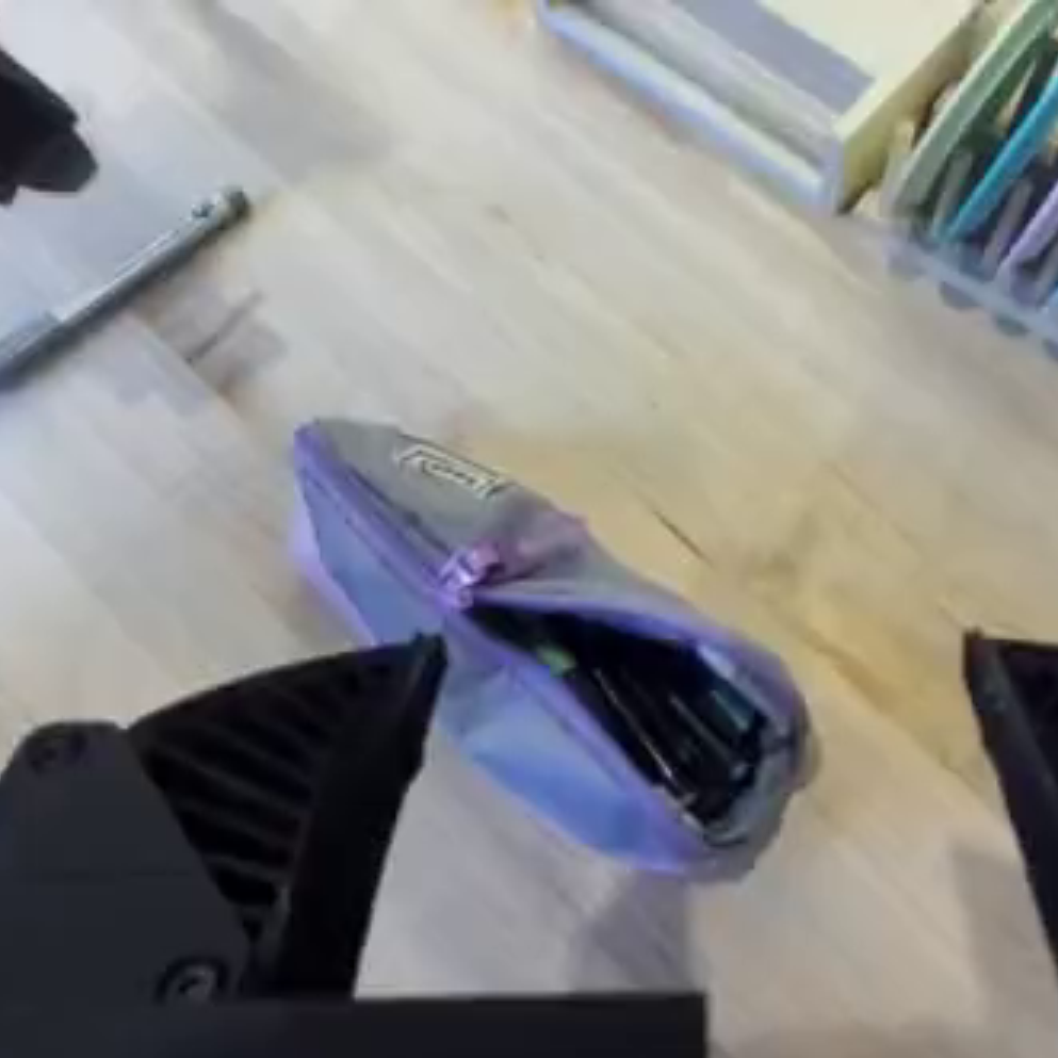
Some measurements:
- What is the real-world size of the bag at its longest, in centimetres? Roughly is fine. Don't use digits.
- twenty-one centimetres
- Find the distance between the bag and the camera. Answer in centimetres. Roughly is fine. Don't use digits.
- thirty-eight centimetres
